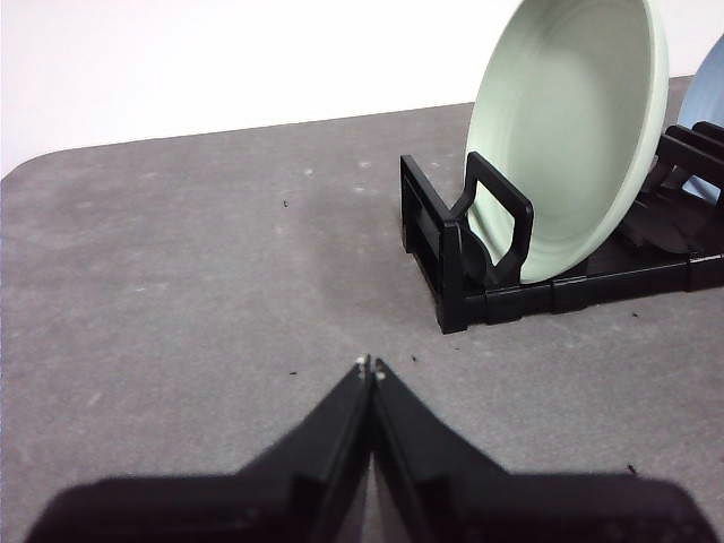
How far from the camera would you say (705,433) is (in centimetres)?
24.8

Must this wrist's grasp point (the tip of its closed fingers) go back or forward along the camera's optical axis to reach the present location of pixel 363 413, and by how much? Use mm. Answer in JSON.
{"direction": "back", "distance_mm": 25}

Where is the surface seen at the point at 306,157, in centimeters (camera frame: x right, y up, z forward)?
(-7.8, 13.8, 61.8)

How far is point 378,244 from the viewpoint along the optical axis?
1.400 feet

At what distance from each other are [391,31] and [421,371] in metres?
0.57

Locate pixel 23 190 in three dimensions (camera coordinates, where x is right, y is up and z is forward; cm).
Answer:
(-39.6, 9.3, 58.7)

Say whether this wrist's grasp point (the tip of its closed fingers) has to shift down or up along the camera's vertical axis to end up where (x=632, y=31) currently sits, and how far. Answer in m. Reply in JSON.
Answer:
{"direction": "up", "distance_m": 0.151}

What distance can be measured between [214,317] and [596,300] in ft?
0.84

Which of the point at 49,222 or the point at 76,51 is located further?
the point at 76,51

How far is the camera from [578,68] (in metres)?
0.33

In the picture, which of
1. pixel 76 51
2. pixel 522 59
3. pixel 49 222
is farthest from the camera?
pixel 76 51

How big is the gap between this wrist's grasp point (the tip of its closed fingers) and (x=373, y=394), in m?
0.02

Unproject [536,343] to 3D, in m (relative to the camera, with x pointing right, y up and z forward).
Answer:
(0.101, -0.043, 0.312)

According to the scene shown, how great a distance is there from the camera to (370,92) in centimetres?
75.4

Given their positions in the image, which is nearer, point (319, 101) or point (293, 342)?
point (293, 342)

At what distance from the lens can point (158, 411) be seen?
0.938 feet

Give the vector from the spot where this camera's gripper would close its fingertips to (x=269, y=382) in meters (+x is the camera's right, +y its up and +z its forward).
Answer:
(-0.059, -0.037, 0.166)

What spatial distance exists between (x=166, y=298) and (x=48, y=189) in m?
0.32

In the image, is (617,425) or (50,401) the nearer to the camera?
(617,425)

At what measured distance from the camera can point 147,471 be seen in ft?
0.83

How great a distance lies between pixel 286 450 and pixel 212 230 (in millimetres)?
411

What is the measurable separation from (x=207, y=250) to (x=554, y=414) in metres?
0.30

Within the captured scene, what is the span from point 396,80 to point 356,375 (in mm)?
703

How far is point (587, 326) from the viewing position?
322mm

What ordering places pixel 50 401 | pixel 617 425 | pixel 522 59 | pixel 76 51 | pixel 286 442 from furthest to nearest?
1. pixel 76 51
2. pixel 522 59
3. pixel 50 401
4. pixel 617 425
5. pixel 286 442

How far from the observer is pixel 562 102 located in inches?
13.47

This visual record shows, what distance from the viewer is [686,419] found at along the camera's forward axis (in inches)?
10.09
